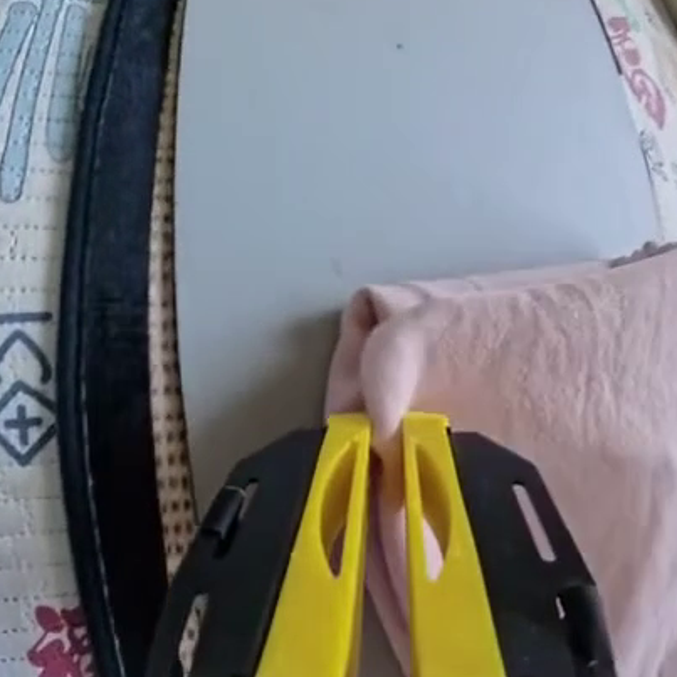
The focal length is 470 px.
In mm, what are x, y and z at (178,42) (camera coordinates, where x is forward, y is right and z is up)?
(191, -75, 136)

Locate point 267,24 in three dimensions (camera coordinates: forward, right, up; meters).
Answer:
(0.208, -0.038, 0.156)

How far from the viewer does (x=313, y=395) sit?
18.3cm

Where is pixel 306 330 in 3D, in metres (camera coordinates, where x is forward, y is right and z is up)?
(0.187, -0.013, 0.003)

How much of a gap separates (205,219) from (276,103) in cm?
6.8

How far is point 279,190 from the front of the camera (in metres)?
0.194

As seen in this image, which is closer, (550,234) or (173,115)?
(173,115)

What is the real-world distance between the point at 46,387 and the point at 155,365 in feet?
0.132

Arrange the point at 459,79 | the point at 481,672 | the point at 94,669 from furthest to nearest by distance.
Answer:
the point at 459,79, the point at 94,669, the point at 481,672

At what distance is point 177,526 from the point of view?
0.155m

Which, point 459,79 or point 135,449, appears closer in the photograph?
point 135,449

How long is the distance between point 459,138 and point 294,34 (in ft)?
0.340

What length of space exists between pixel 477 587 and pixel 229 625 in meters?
0.042

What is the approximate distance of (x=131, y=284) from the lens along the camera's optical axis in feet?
0.542

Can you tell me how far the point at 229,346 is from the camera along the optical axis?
17.2 centimetres

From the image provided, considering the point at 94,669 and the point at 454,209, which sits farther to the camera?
the point at 454,209

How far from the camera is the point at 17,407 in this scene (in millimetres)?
143

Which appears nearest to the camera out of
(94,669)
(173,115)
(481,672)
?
(481,672)

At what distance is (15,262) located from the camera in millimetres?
152

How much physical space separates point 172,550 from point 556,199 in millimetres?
293

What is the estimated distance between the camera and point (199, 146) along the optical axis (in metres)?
0.182

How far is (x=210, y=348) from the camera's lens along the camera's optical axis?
16.9 cm

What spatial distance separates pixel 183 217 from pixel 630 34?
0.655m
